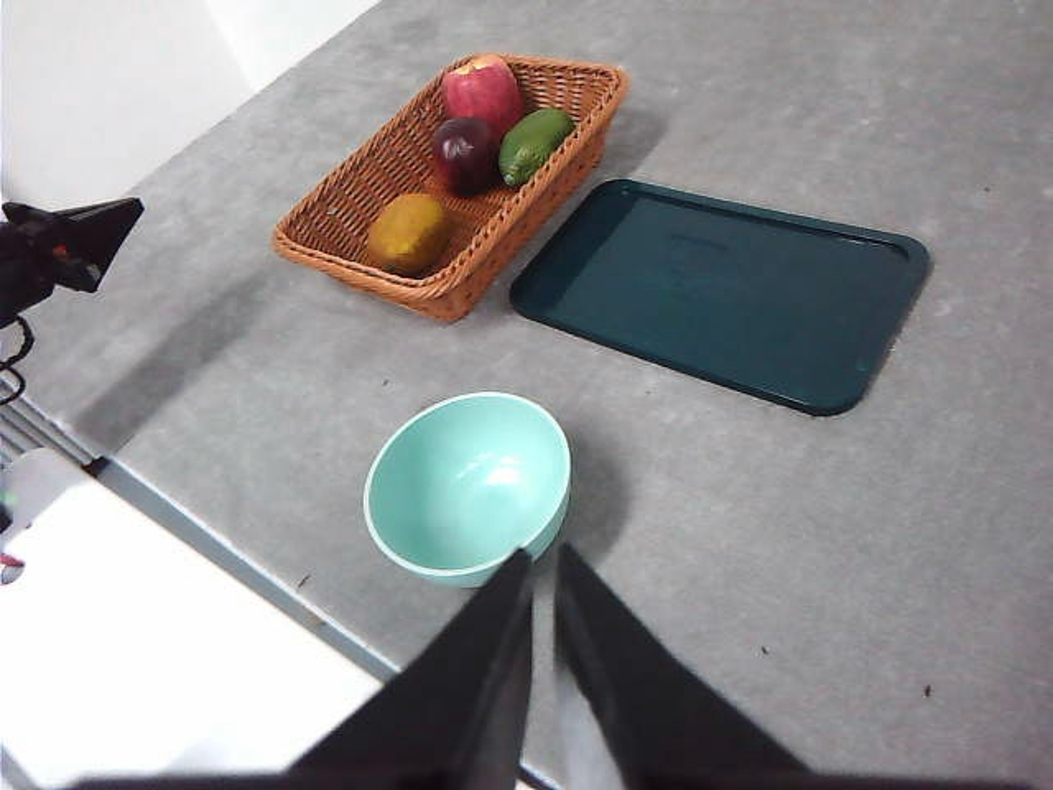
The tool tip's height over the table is 276 mm.
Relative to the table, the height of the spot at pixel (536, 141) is 58 mm.
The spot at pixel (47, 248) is 136 mm above the table.
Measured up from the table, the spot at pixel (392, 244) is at 51 mm.
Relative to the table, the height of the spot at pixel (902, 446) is 0 mm.
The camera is 388 mm above the table.
